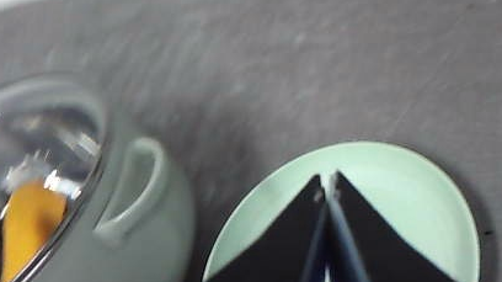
Operator: Say whether the lid is left of the gripper. Answer yes or no.
Robot: yes
Operator: What's the remaining forward stroke to the lid? Report lengths in inches. No need to be exact. Digits only.
Robot: 13
